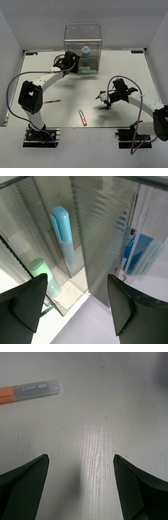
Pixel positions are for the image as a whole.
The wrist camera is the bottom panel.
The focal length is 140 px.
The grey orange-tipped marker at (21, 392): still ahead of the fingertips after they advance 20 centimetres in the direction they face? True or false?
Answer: False
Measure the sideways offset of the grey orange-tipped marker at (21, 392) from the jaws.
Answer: Left 0.101 metres
